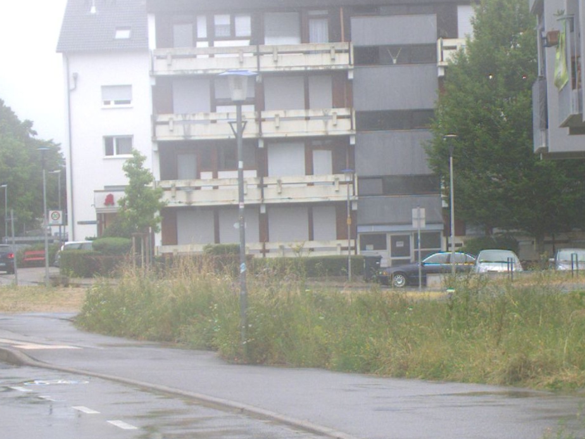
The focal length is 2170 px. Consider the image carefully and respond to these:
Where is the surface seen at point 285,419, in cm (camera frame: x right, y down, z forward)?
(-7, 180, 1968)

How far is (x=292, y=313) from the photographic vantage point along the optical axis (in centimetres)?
3169

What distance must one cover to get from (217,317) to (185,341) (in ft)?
4.73

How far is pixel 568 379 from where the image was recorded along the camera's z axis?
76.7 ft

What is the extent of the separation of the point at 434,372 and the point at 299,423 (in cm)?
722

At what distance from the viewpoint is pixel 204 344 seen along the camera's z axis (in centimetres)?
3366

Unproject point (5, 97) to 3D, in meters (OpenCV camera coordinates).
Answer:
(-7.05, -2.98, 53.27)

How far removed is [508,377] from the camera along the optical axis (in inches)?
958

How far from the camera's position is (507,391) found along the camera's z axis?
24578mm

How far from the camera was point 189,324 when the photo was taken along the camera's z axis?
119 feet

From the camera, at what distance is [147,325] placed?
39.1 m

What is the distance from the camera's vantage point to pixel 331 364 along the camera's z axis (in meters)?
29.8

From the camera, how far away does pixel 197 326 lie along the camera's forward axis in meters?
36.1

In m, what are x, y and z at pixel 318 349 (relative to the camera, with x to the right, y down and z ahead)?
(0.36, 1.82, 30.40)
